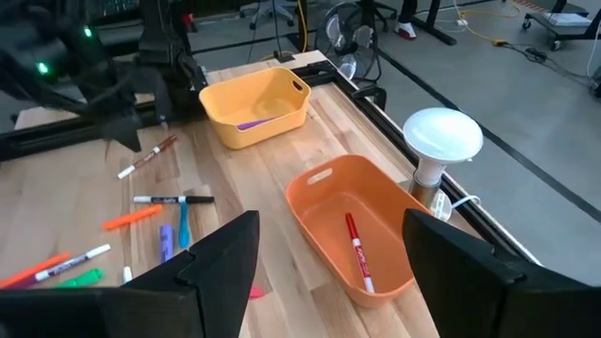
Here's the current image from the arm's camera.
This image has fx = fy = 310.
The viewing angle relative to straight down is 45°.
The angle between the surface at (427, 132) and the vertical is 74°.
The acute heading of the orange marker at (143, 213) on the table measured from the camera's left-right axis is 26°.
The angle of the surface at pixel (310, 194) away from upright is 7°.
